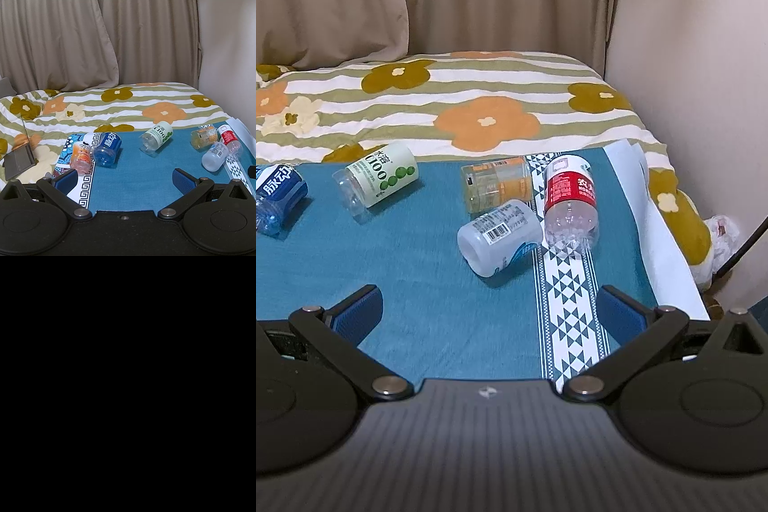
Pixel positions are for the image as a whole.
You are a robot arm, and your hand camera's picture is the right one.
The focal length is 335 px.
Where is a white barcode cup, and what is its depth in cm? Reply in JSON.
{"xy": [500, 236], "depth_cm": 33.5}
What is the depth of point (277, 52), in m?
1.315
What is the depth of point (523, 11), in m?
1.306
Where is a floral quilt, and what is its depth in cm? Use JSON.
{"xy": [482, 113], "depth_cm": 95.9}
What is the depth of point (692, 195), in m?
0.889
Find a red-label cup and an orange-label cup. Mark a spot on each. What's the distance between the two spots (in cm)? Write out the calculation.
Red-label cup: at (570, 207), depth ≈ 36.4 cm
Orange-label cup: at (497, 189), depth ≈ 40.1 cm
Offset across the image ≈ 8.3 cm
Depth offset = 40.1 - 36.4 = 3.7 cm
Straight-line distance = √(offset across the image² + depth offset²) = √(8.3² + 3.7²) = 9.1 cm
